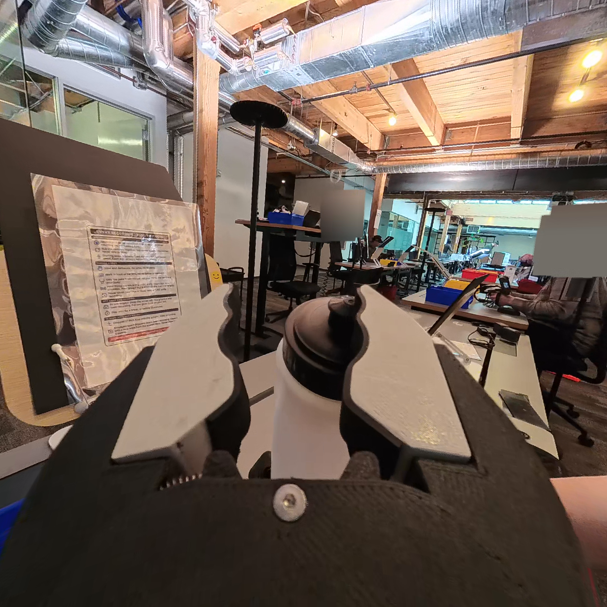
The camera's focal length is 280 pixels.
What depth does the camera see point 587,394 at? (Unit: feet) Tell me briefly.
About 8.4 feet from the camera.
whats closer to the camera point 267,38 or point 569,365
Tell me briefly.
Point 569,365 is the nearer one.
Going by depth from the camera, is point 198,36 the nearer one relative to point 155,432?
No
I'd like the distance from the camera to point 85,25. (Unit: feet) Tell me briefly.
7.8 feet or so.
